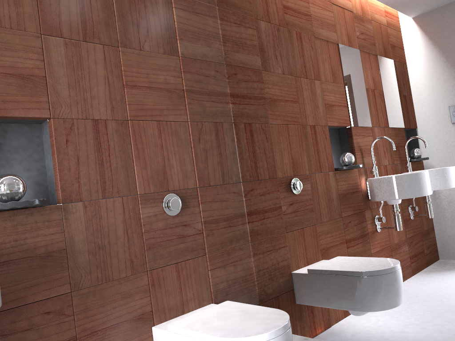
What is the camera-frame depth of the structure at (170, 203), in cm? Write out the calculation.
Edge pixels: (172, 193), (172, 215)
Actual span across the view ≈ 9.8 cm
Span in pixels = 215 - 193 = 22 px
Focal length ≈ 390 px
Depth = focal length * actual span / span in pixels = 390 * 9.8 / 22 = 173.7 cm
